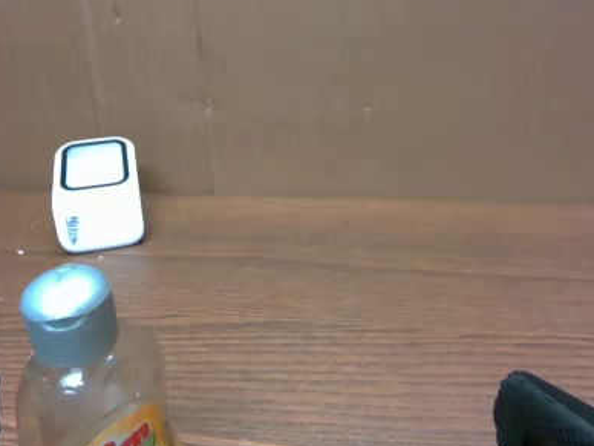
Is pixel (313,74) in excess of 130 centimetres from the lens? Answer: No
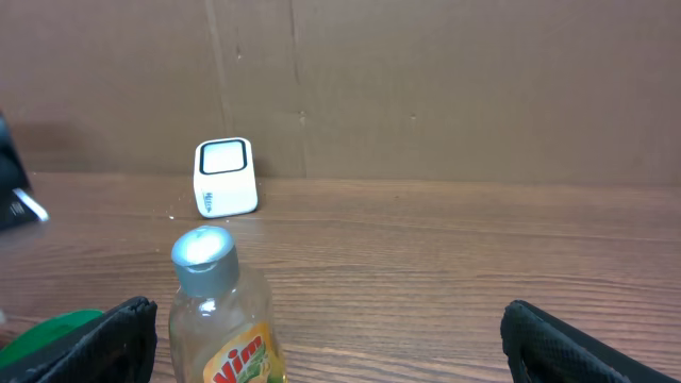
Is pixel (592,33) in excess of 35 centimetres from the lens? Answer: Yes
